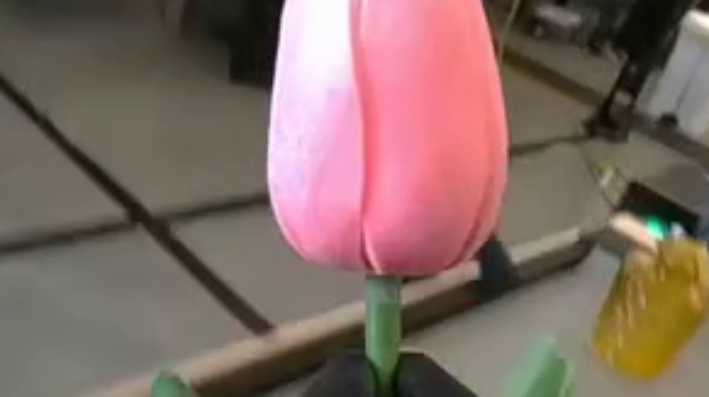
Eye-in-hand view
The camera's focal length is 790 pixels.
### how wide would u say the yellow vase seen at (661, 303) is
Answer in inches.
It measures about 2.6 in.

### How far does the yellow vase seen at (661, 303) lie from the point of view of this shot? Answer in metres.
About 0.566 m.

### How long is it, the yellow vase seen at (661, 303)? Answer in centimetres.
It comes to about 10.9 cm.

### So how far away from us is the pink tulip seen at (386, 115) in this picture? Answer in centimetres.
Maybe 9.1 cm.

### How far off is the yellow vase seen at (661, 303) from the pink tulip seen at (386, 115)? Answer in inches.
Approximately 21.1 in.

